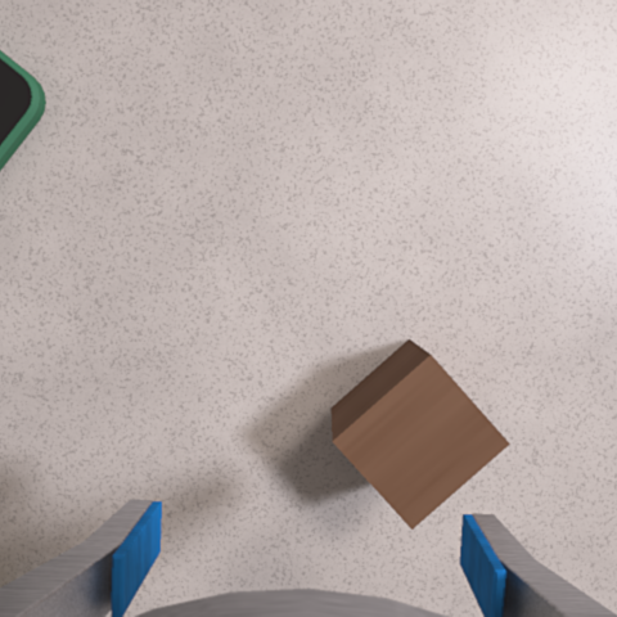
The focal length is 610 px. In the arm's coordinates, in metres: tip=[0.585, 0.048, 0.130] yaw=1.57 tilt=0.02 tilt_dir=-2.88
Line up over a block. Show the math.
Block: pixel (414, 432)
Spot straight below the gripper: (318, 426)
Gap right in the picture ≈ 0.028 m
Gap up in the picture ≈ 0.011 m
Picture right, in the arm's axes = (cos(yaw), sin(yaw)) = (cos(1.57), sin(1.57)) = (0.001, 1.000)
Picture up, in the arm's axes = (-sin(yaw), cos(yaw)) = (-1.000, 0.001)
Move = gap right * picture right + gap up * picture up = 0.028 * (0.001, 1.000) + 0.011 * (-1.000, 0.001) = (-0.011, 0.028) m
New position = tip + move = (0.585, 0.048) + (-0.011, 0.028) = (0.574, 0.076) m
Length of the move = sqrt((-0.011)^2 + 0.028^2) = 0.030 m
Lined up already (within 0.02 m)? 0.030 >= 0.02, so no
